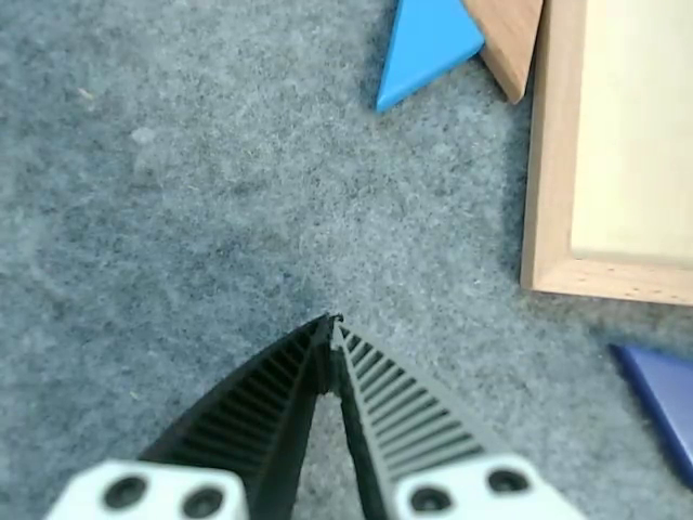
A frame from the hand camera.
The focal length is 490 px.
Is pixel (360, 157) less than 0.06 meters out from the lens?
no
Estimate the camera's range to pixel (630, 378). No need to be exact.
0.13 meters
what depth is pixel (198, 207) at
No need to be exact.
0.13 meters
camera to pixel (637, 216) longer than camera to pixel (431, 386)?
yes
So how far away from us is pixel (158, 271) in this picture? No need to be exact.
0.13 meters
